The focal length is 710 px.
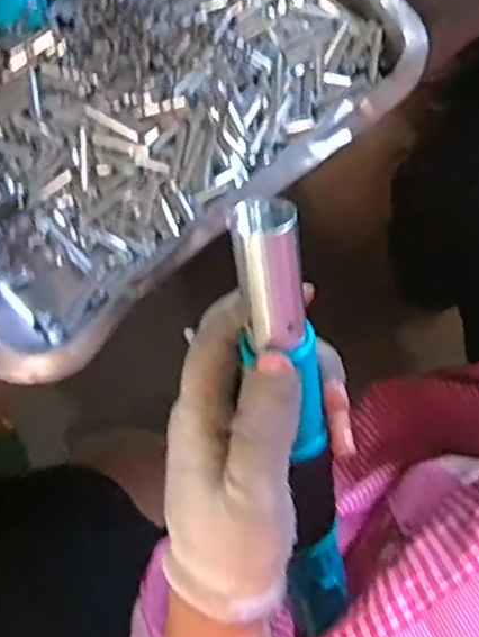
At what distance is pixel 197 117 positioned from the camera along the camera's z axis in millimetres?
328

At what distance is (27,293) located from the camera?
33.7 centimetres

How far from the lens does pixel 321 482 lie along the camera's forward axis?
0.32m

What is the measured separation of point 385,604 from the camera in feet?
0.95

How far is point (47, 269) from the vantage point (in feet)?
1.11

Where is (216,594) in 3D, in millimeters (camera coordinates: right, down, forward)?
(-7, 103, 292)

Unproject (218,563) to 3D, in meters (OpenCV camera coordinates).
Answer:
(-0.006, 0.091, 0.288)

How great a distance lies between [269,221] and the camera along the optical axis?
0.824 feet

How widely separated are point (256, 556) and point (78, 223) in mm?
170

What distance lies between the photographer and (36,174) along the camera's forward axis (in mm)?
343

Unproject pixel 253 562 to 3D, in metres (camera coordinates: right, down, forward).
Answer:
(0.007, 0.090, 0.285)

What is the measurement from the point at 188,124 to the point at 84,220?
2.67 inches

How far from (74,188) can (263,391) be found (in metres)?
0.14

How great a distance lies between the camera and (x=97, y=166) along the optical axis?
0.34m

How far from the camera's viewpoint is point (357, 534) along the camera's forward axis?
53.4 centimetres
